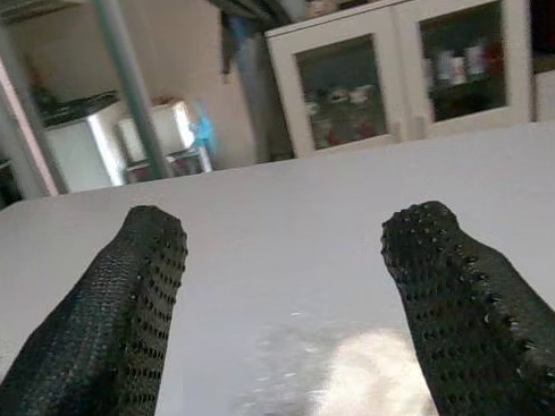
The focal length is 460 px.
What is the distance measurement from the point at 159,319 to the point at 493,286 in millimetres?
55

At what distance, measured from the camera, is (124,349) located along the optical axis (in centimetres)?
6.3

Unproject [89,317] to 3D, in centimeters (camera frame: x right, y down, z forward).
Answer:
(-2.6, 1.5, 6.2)

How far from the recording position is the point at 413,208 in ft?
0.323

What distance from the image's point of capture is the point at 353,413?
0.191 m

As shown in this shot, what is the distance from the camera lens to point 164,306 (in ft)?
0.281

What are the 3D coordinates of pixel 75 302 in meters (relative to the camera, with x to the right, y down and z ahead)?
(-0.029, 0.013, 0.064)

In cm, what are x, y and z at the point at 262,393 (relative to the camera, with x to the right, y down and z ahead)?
(-0.9, 10.8, 27.3)

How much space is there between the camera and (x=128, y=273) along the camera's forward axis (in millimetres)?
71

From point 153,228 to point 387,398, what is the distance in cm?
15.1

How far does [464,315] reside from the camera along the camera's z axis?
7.4cm

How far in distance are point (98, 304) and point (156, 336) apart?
0.058 ft

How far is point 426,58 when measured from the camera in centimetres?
120.3

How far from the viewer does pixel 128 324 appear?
6.5cm

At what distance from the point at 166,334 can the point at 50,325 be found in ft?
0.093

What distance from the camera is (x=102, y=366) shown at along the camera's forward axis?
0.059 m

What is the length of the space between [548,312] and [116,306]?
6.1 centimetres
